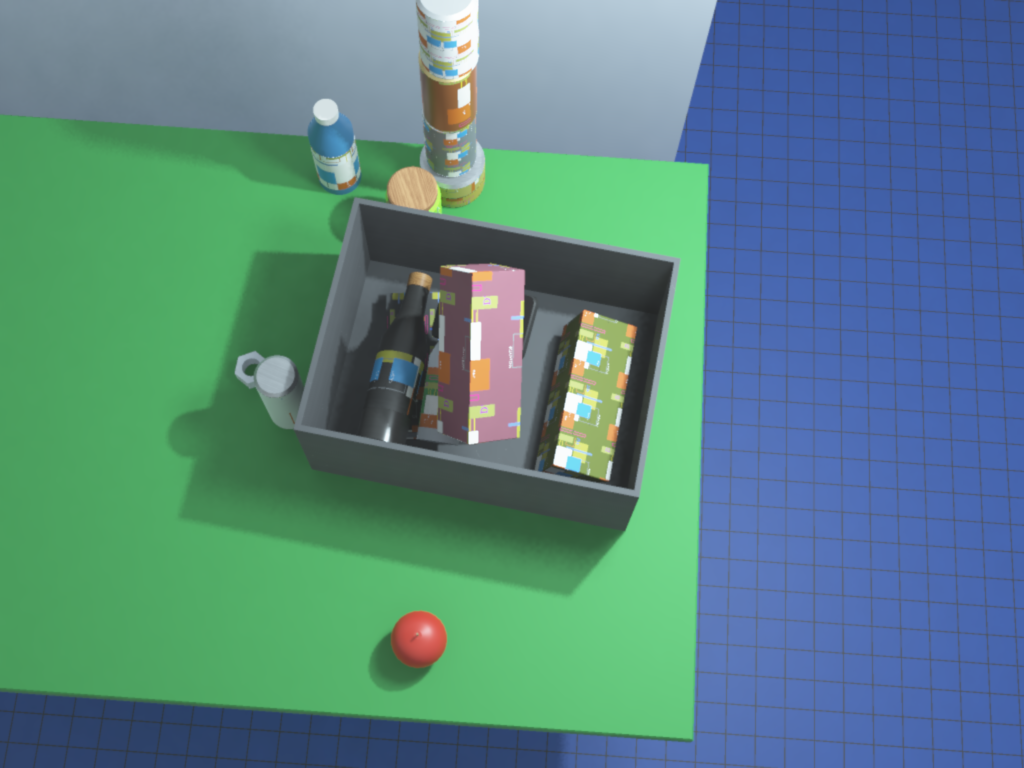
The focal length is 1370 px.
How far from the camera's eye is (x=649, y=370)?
5.701 feet

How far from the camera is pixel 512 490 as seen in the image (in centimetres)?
162.7

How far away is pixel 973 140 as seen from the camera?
262.5cm

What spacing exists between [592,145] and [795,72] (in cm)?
50.9

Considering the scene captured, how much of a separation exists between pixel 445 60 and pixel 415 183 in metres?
0.249

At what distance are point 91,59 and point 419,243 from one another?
870mm

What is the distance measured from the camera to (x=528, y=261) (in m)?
1.721

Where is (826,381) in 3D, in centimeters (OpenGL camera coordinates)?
(56.4, 0.4, -246.1)

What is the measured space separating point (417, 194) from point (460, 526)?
0.420 meters

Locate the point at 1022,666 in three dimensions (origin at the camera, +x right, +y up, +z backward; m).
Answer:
(0.855, -0.473, -2.300)

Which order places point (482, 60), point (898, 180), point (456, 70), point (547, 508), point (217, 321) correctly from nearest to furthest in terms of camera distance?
point (456, 70) < point (547, 508) < point (217, 321) < point (482, 60) < point (898, 180)

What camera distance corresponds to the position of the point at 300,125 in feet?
7.985

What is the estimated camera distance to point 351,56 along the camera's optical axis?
221.0 centimetres

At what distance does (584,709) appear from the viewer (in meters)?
1.634

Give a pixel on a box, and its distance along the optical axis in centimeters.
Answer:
[586,398], 167.0 centimeters

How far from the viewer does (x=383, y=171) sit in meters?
1.864

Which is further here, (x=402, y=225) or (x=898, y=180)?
(x=898, y=180)

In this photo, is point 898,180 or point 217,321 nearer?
point 217,321
